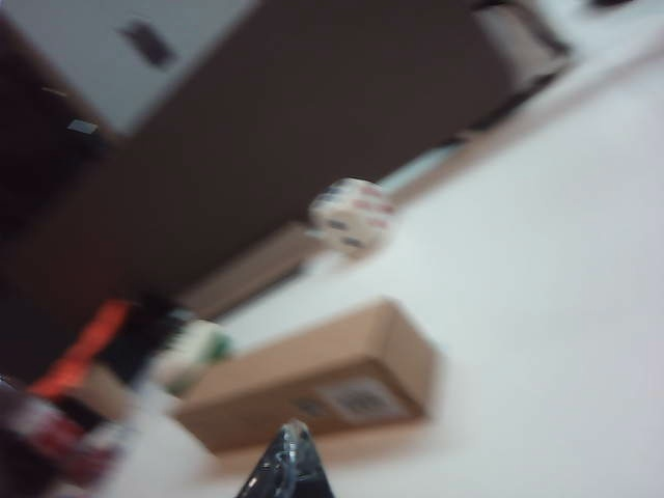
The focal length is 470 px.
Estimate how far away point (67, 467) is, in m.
0.662
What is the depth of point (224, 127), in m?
0.780
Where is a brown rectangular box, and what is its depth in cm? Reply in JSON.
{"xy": [358, 370], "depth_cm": 34.2}
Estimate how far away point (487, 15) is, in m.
0.683
